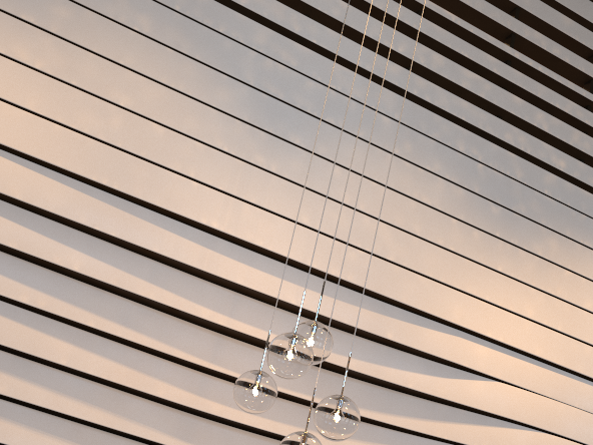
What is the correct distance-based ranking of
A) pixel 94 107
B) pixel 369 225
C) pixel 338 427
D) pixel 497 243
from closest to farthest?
pixel 338 427 < pixel 94 107 < pixel 369 225 < pixel 497 243

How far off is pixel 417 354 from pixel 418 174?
2.92 ft

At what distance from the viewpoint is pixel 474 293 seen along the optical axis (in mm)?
4377

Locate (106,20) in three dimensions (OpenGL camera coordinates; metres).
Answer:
(-0.79, 0.83, -3.96)

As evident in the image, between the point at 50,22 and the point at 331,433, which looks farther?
the point at 50,22

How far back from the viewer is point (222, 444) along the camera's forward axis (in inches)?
158

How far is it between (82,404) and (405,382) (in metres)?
1.50

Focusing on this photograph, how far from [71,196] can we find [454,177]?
1.90 metres

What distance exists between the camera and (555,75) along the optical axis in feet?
16.7

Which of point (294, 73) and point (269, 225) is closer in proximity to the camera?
point (269, 225)

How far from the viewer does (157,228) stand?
150 inches

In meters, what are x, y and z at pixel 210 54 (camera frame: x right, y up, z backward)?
(-0.38, 0.73, -4.13)

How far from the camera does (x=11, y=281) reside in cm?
360

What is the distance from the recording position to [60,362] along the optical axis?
366cm

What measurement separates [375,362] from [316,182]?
2.91 feet

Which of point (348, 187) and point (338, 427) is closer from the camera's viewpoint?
point (338, 427)

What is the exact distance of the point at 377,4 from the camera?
4.63m

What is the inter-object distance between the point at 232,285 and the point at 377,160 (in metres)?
0.97

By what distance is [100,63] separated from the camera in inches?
153

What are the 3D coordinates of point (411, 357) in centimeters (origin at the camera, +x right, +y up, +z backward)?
(56, -65, -423)

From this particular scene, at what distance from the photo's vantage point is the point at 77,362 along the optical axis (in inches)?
145

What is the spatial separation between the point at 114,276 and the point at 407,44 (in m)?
1.95

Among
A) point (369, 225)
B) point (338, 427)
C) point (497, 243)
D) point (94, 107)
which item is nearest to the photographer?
point (338, 427)
